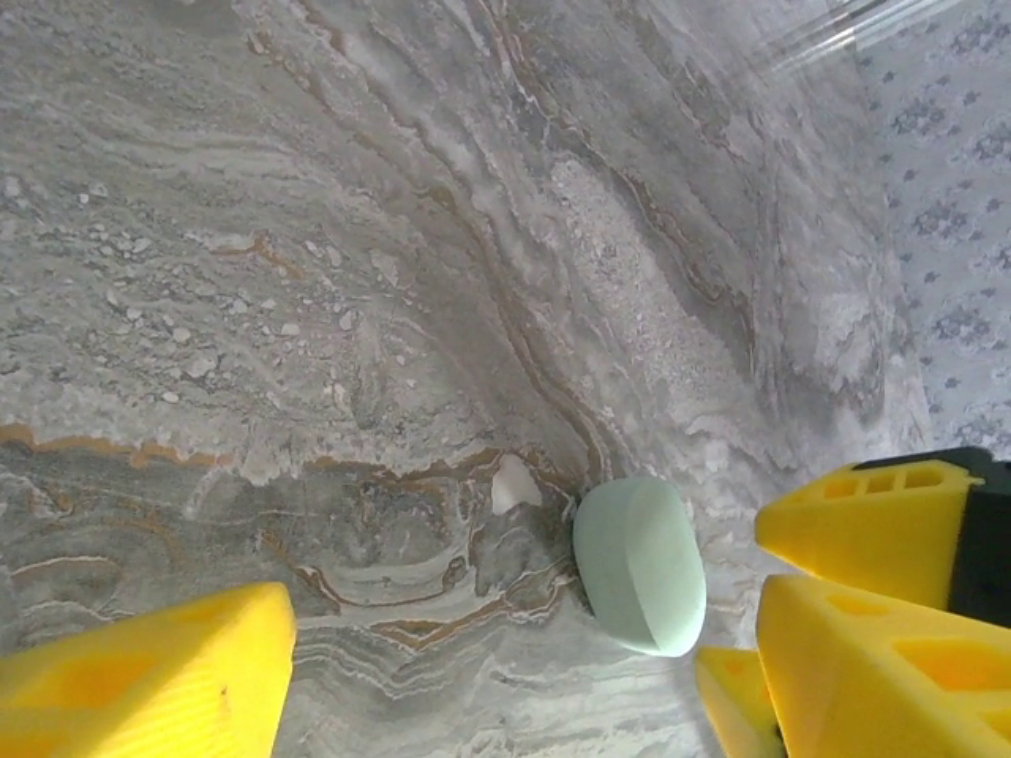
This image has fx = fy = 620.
- What's the case's width in inches? Just the number.
= 1.7
- From where this photo was taken, how far away is the case in inches? Just the number.
= 7.7
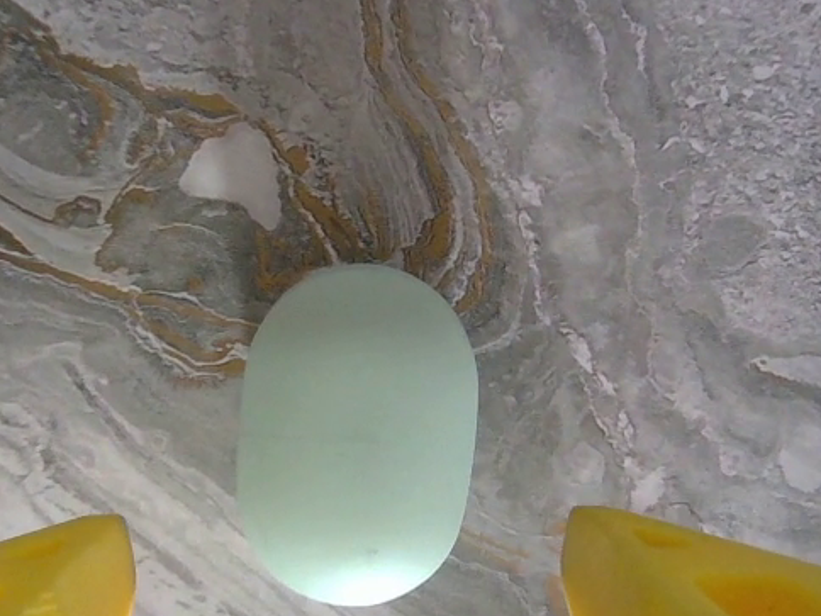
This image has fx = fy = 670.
- What's the mint case's width in inches? Just the number.
= 1.6
- From where this photo was taken, how far away is the mint case in inches? Just the number.
= 4.2
